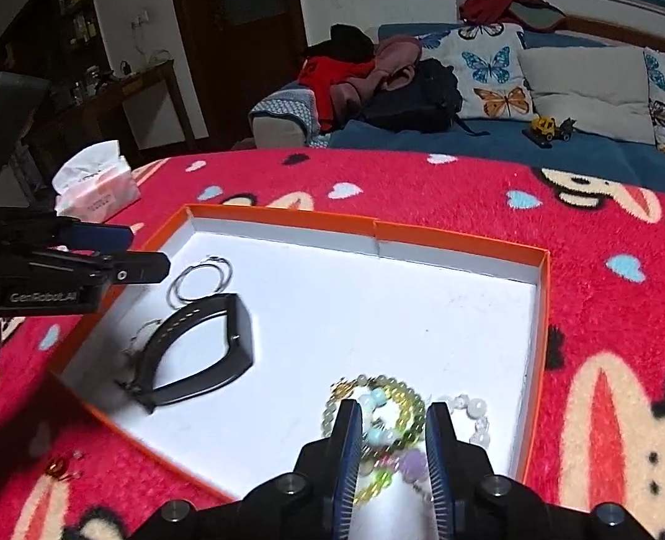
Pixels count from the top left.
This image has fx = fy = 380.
the tray at [451, 245] depth estimate: 24.0 centimeters
the surface at [272, 376] depth estimate: 21.4 centimeters
the surface at [575, 531] depth estimate: 5.4 centimeters
